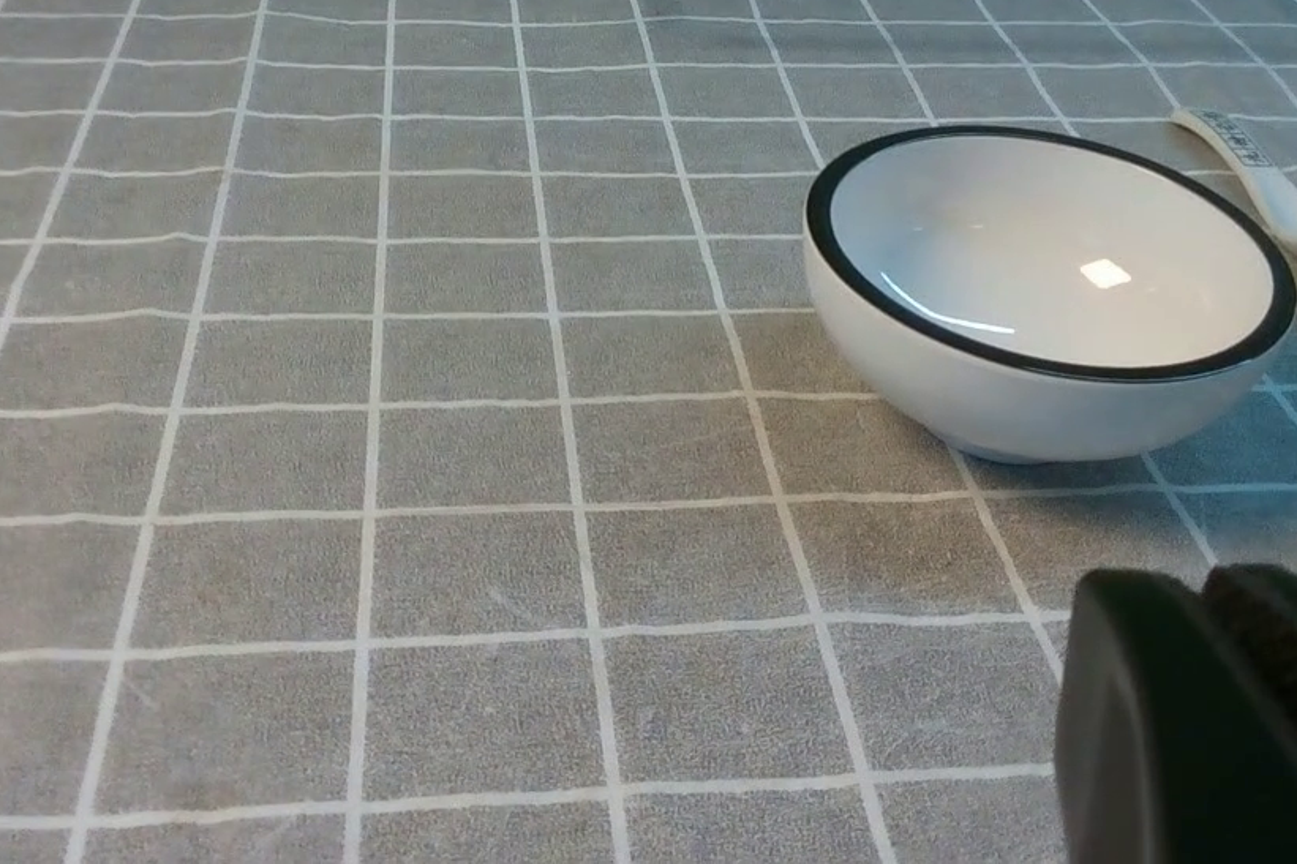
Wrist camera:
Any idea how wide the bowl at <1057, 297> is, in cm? About 11.2 centimetres.
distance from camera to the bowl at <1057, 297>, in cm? About 37.2 centimetres.
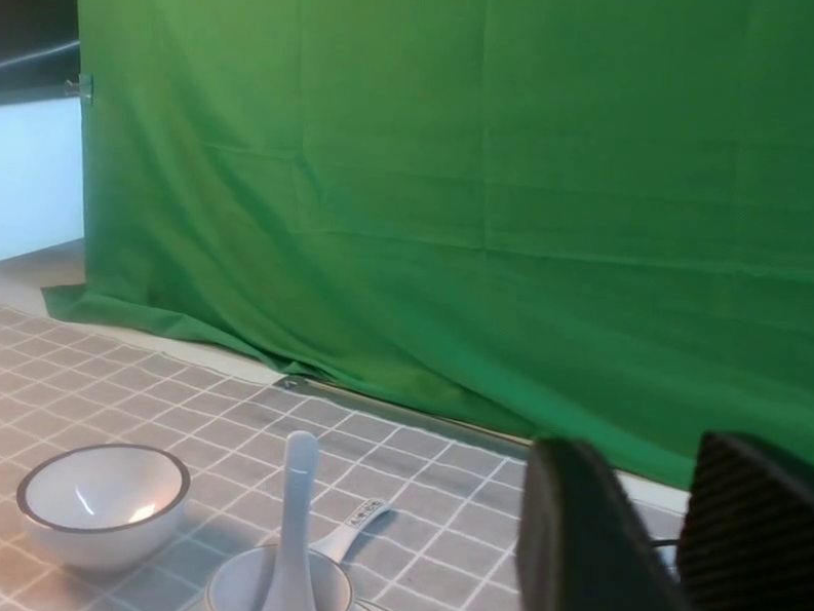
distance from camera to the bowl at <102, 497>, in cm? About 66.0 centimetres.
